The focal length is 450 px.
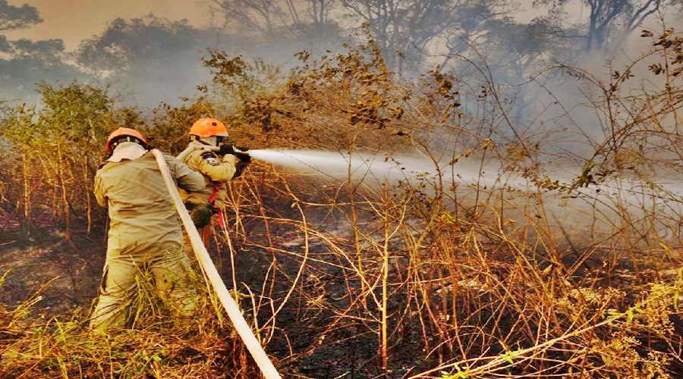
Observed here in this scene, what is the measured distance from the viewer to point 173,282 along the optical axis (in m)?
2.51

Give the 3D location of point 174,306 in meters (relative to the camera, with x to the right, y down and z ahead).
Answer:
(-0.91, 0.64, 2.47)

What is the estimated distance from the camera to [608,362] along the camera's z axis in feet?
6.63

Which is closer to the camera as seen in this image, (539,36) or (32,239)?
(32,239)

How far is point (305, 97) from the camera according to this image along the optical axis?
470cm

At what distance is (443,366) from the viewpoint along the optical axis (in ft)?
6.10

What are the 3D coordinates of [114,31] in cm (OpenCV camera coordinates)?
(-1428, -994, 2856)

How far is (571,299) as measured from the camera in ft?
10.3

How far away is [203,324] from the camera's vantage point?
2.35 metres

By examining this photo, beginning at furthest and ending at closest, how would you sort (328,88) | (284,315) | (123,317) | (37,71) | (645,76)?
1. (37,71)
2. (645,76)
3. (328,88)
4. (284,315)
5. (123,317)

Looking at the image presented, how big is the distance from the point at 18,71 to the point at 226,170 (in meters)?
29.6

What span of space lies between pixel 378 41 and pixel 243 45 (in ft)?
27.3

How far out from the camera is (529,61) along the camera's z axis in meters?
22.2

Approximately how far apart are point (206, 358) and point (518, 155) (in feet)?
8.31

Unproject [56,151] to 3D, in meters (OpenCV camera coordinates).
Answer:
(-3.51, -0.46, 5.59)

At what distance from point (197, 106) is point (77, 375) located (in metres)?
4.85

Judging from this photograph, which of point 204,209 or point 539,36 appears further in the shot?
point 539,36

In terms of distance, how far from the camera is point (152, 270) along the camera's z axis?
325 centimetres

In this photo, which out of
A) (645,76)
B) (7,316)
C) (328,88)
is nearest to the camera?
(7,316)

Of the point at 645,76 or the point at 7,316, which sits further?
the point at 645,76

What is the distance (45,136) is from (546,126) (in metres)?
20.6

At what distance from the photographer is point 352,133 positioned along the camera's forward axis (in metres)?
5.41

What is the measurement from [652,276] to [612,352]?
2069 mm
